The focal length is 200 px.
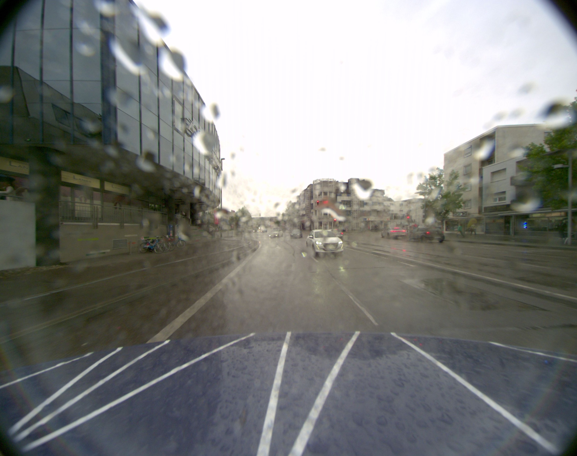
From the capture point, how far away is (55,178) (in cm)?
881

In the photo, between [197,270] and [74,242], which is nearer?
[197,270]

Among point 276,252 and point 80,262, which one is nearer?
point 80,262

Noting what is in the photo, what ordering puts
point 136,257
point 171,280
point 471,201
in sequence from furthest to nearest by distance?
point 471,201 → point 136,257 → point 171,280

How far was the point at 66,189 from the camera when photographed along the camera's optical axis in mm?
11373

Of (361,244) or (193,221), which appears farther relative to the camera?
(193,221)

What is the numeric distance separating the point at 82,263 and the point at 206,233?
15.9 metres

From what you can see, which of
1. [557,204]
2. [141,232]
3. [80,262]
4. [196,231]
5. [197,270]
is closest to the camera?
[197,270]

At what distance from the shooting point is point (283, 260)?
10.8 meters

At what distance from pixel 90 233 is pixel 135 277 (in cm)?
600

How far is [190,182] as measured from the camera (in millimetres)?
14369

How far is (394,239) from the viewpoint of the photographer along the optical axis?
2420cm

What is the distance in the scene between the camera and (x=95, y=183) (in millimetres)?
12984

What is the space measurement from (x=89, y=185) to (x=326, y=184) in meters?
61.6

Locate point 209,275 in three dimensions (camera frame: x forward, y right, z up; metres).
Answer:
(7.64, -3.04, -1.72)

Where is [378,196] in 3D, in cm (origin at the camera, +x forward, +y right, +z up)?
(7233, 3184, 1221)

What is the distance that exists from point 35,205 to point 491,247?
84.9ft

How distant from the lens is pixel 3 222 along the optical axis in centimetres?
737

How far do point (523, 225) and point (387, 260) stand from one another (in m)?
25.7

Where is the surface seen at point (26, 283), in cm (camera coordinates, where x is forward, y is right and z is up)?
(651, -845, -172)

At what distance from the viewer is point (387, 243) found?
71.5ft

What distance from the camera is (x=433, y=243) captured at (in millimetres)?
17493

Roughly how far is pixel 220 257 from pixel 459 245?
60.8 ft
